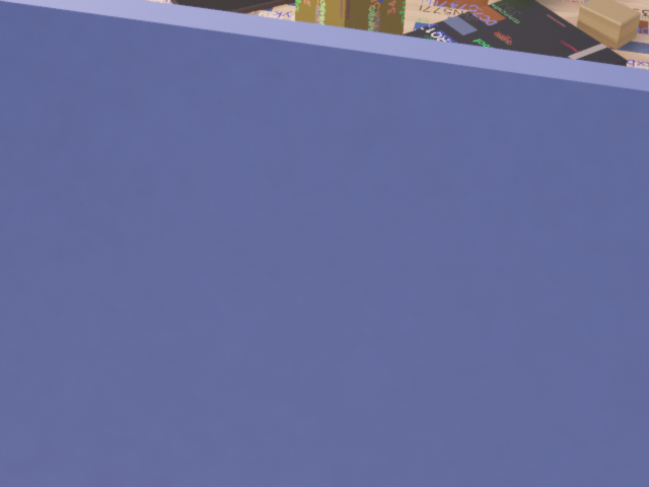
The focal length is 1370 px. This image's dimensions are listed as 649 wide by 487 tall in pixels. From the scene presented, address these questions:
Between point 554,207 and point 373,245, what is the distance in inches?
4.12

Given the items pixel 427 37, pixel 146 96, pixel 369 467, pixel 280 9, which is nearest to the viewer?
pixel 146 96

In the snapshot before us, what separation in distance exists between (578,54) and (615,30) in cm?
8.7

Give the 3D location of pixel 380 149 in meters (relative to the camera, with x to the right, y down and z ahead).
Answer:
(0.030, -0.050, 0.723)

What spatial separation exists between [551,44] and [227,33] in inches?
29.92

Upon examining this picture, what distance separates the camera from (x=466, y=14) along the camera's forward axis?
1.438m

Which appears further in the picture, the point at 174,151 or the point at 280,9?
the point at 280,9

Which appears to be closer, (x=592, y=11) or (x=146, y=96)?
(x=146, y=96)

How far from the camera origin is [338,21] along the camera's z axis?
1.152 metres

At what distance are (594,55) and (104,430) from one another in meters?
0.703

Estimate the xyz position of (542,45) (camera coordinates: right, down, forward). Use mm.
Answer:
(221, -202, 1395)

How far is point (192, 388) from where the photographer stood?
34.30 inches

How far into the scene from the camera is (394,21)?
3.881 feet

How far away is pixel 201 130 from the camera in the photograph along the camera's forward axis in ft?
2.428

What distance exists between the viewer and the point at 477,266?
759mm

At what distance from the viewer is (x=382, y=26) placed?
1177mm

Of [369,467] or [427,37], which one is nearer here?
[369,467]

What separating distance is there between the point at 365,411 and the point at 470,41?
64.0 cm

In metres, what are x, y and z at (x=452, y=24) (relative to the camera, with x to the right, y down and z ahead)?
(0.133, -0.227, 1.421)

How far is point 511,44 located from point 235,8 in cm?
30.5

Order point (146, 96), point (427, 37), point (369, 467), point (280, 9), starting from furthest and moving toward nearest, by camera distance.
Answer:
point (280, 9) → point (427, 37) → point (369, 467) → point (146, 96)

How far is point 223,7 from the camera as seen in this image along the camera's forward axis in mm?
1485

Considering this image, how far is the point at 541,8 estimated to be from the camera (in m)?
1.452
